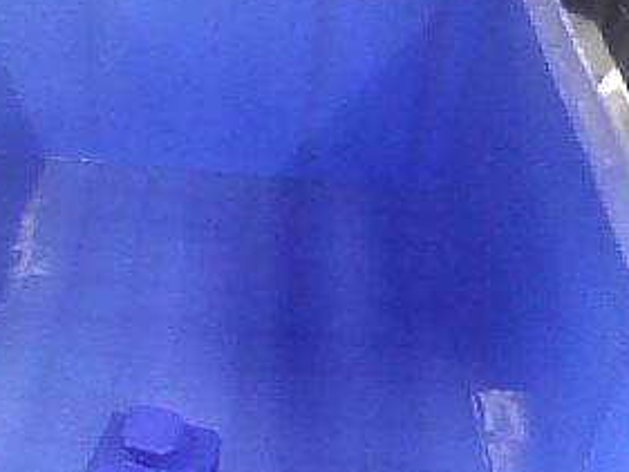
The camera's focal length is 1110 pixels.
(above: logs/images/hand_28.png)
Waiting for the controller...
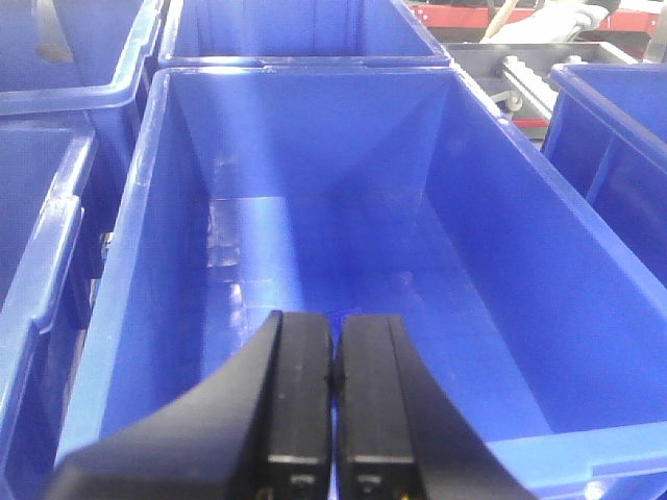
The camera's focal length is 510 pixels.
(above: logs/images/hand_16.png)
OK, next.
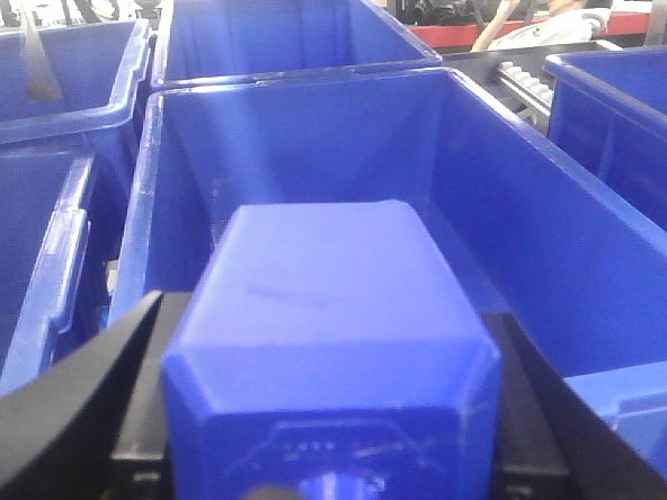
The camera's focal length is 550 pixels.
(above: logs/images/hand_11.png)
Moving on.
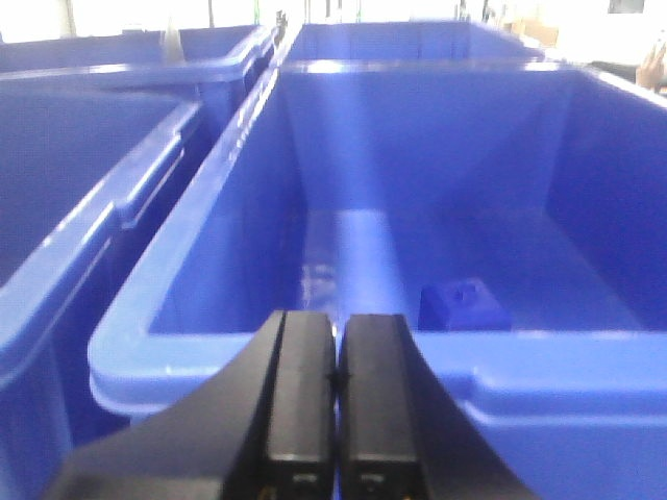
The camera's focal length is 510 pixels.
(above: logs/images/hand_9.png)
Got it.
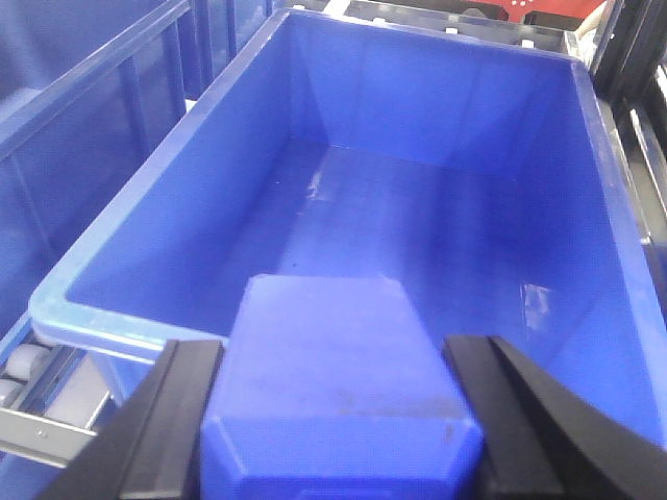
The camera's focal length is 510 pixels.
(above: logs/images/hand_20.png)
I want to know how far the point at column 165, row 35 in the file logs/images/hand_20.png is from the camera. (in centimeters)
60.1 cm.
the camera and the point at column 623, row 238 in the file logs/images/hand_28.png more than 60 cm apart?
No.
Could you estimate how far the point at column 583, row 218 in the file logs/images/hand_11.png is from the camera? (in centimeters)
42.8 cm.
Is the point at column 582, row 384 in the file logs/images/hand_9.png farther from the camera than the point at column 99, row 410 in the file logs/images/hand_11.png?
Yes.
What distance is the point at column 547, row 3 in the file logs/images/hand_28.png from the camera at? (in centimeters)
56.9 cm.
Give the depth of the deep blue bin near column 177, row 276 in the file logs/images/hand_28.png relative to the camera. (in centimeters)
61.9 cm.
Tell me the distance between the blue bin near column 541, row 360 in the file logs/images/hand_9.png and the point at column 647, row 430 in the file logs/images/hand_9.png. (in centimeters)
3.5 cm.
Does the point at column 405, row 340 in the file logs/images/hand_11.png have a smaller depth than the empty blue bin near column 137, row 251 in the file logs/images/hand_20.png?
Yes.
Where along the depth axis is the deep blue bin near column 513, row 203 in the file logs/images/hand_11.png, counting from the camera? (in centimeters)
52.4 cm.
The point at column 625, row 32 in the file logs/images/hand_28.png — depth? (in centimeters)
96.4 cm.
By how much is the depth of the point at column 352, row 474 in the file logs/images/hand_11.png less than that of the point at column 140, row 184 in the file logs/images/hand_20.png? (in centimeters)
29.5 cm.
